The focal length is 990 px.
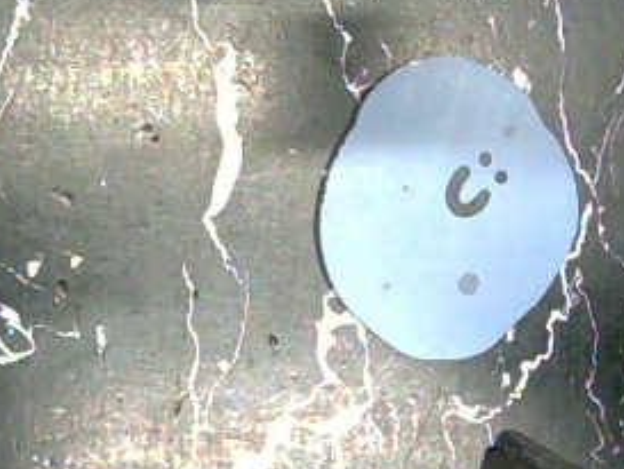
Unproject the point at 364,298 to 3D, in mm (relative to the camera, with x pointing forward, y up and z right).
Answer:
(300, -19, 15)

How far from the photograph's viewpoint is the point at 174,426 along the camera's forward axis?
0.286m

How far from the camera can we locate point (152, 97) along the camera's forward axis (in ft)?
0.912

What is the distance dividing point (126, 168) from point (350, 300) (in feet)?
0.253

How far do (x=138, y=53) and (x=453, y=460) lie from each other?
158 millimetres

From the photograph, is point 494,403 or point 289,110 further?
point 494,403

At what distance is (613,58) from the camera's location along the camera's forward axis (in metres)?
0.323

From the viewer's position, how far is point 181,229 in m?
0.283

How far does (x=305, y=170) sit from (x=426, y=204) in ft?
0.127

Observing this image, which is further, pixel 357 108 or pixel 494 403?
pixel 494 403

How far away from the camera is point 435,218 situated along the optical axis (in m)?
0.305

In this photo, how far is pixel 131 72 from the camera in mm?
276

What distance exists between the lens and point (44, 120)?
0.883ft

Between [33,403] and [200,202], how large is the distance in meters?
0.075

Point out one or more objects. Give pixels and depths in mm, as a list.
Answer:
- blue-grey coaster (451,211): 306 mm

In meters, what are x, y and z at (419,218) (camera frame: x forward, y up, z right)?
(0.303, 0.004, 0.031)

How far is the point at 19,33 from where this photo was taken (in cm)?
26.6
